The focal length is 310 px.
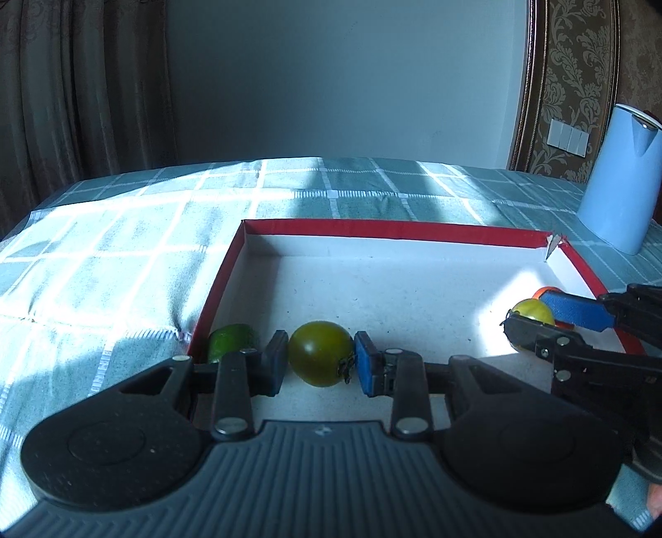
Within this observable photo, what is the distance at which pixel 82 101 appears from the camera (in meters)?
0.56

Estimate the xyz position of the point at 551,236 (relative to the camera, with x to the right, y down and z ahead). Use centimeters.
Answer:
(23.9, -2.6, 25.8)

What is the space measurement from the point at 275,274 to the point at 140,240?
0.519 feet

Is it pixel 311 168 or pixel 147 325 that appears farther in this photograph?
pixel 311 168

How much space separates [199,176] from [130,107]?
2.326 feet

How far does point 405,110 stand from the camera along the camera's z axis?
35.17 inches

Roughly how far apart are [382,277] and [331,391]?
0.11 m

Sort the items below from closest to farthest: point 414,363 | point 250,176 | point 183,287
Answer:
point 414,363
point 183,287
point 250,176

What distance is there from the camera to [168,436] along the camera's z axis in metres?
0.05

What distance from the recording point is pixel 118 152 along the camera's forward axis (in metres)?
0.80

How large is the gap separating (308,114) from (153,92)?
0.59 meters

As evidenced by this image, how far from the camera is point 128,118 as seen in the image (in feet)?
2.65

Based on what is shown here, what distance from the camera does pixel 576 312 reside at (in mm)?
157

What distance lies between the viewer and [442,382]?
0.298 feet

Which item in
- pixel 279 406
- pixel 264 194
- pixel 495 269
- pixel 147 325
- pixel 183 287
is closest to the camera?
pixel 279 406

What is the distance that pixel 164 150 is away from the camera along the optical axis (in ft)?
3.37

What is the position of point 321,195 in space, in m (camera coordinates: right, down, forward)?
(-0.002, -0.081, 0.367)

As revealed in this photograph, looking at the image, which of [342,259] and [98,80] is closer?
[342,259]

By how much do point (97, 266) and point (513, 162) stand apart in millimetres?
1044

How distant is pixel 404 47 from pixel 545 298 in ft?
3.00

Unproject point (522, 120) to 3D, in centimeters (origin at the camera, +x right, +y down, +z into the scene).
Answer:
(60.5, -43.1, 72.2)

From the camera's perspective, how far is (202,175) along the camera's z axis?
1.398 feet

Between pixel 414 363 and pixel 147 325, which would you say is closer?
pixel 414 363
